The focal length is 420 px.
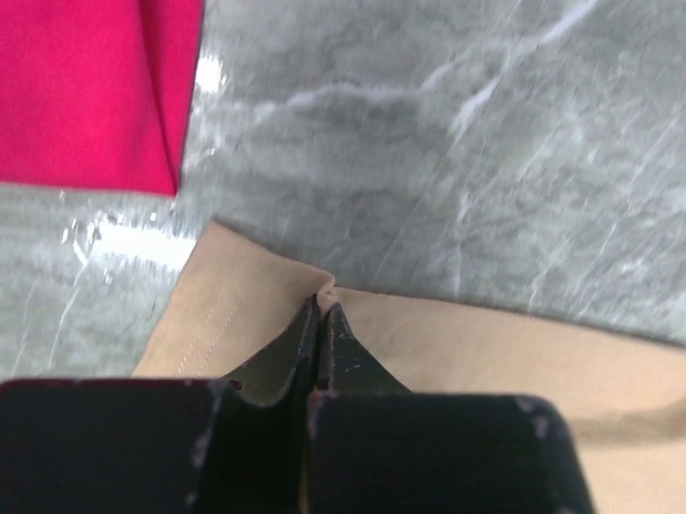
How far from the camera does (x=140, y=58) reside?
0.339ft

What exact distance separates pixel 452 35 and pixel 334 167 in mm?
53

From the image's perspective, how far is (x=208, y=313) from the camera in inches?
5.82

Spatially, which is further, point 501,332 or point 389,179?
point 501,332

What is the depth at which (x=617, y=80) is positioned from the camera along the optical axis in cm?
13.9

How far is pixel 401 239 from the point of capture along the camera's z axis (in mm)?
150

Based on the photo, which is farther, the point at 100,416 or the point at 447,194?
the point at 447,194

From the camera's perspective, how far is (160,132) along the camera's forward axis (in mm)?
117

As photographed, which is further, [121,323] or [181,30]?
[121,323]

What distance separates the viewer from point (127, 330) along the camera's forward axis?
14.8cm

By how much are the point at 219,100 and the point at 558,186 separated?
0.120 m

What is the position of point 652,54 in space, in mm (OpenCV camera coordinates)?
(102, -68, 137)

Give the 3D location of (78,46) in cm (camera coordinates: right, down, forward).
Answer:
(-6.2, -5.1, 9.8)

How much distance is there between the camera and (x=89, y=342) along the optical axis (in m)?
0.147

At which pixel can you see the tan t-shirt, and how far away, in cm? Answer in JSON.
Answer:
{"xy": [450, 343], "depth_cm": 17.0}

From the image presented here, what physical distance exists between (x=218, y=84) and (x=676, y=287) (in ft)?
0.651

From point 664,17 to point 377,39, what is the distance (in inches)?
3.68

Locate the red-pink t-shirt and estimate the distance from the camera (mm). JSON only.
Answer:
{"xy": [87, 86], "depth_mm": 103}

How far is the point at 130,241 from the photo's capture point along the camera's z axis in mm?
136
